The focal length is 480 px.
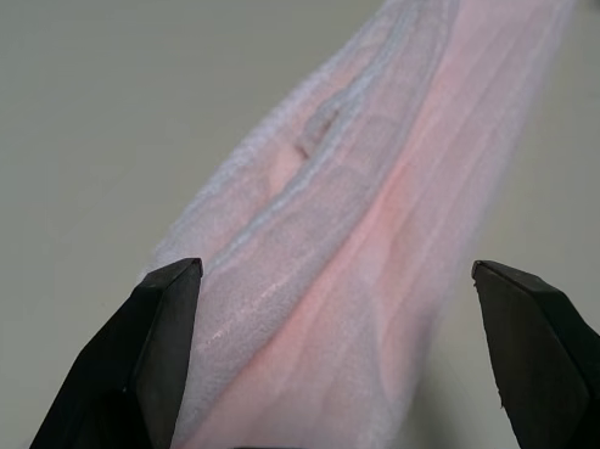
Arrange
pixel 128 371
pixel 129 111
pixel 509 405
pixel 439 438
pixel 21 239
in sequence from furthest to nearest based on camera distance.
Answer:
pixel 129 111 > pixel 21 239 > pixel 439 438 > pixel 509 405 > pixel 128 371

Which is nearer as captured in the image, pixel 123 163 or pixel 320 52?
pixel 123 163

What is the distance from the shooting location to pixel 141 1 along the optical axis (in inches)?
13.52

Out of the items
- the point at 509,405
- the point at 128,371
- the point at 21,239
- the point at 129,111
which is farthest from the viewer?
the point at 129,111

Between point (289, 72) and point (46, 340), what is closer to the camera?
point (46, 340)

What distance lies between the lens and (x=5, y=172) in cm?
22.2

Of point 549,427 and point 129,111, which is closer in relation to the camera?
point 549,427

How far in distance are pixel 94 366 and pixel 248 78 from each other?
22.8cm

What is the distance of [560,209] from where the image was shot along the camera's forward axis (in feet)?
0.708

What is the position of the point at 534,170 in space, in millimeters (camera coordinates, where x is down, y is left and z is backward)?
(-26, -113, -233)

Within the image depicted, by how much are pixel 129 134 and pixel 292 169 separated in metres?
0.090

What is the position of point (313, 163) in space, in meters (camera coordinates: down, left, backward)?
(-0.025, -0.005, -0.203)

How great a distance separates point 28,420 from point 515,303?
0.147 metres

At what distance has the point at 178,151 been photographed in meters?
0.234

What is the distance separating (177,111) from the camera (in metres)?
0.255

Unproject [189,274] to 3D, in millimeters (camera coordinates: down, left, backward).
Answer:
(12, 26, -114)

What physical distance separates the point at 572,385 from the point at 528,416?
0.017 meters

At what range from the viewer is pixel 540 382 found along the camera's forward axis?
8.7cm

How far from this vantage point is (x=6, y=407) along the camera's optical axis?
5.96 inches

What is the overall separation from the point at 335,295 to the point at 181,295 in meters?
0.069

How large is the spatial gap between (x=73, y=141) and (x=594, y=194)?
0.251 metres

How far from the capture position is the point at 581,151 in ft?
0.797

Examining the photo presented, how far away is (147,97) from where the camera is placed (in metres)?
0.263
